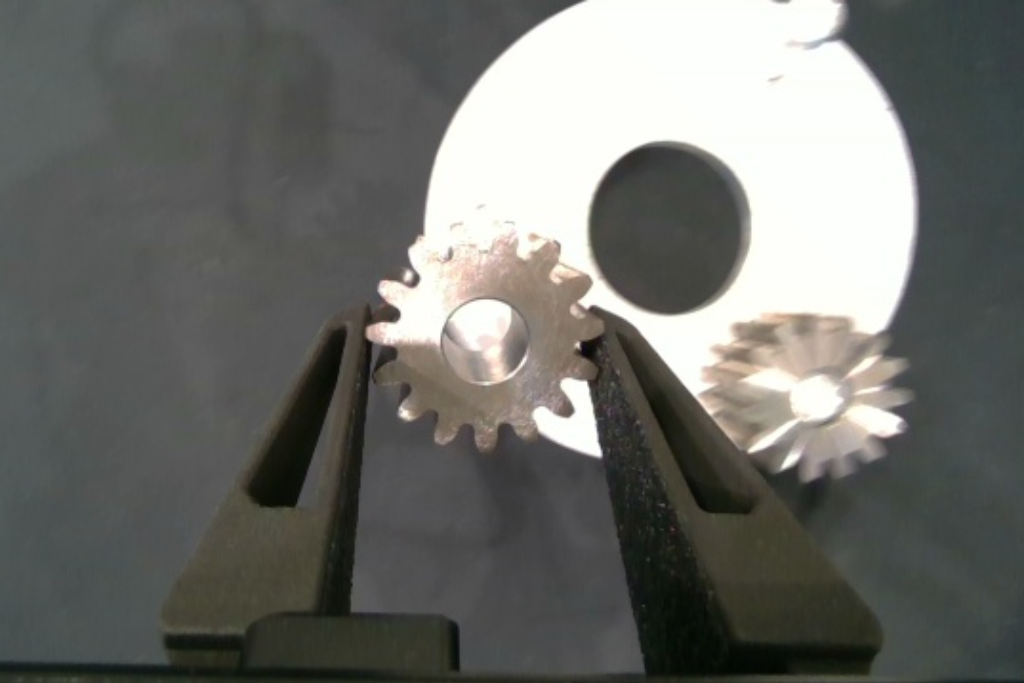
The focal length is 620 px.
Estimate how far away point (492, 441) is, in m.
0.111
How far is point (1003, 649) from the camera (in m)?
0.193
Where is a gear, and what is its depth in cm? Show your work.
Pixel: (799, 397)
Endpoints: (806, 315), (806, 479)
Span in pixels = 479 − 315 = 164 px
Actual span ≈ 4.2 cm
Distance = focal length × actual span ÷ span in pixels = 620 × 4.2 ÷ 164 = 15.9 cm
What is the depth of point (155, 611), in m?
0.197
